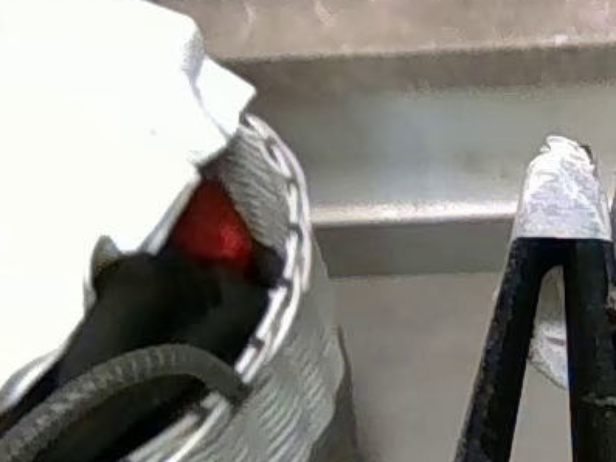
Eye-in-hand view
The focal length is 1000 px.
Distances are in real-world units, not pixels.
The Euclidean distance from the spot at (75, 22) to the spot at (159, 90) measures 0.065 m.
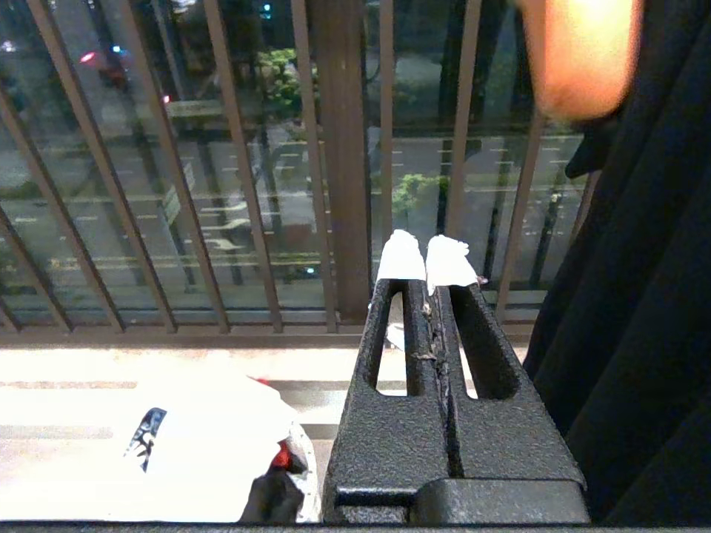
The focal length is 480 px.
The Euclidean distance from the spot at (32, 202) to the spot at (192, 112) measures 0.419 m.
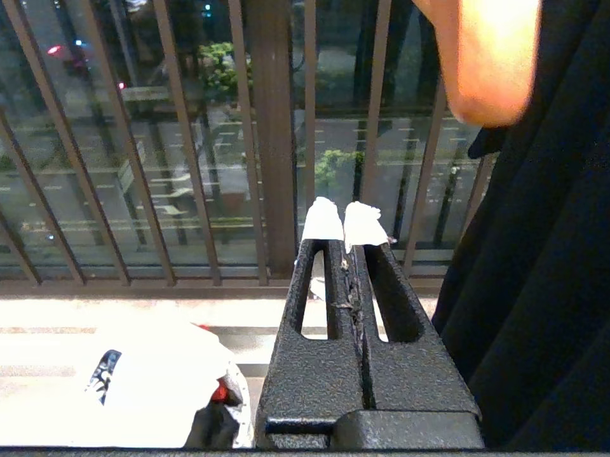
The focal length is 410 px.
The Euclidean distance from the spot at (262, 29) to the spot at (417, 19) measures 0.272 m.
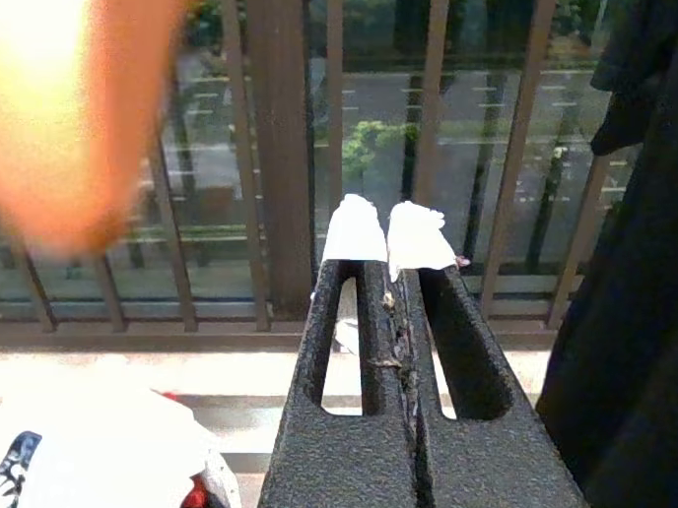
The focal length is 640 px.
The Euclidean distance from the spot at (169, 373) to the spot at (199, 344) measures 0.077 m.
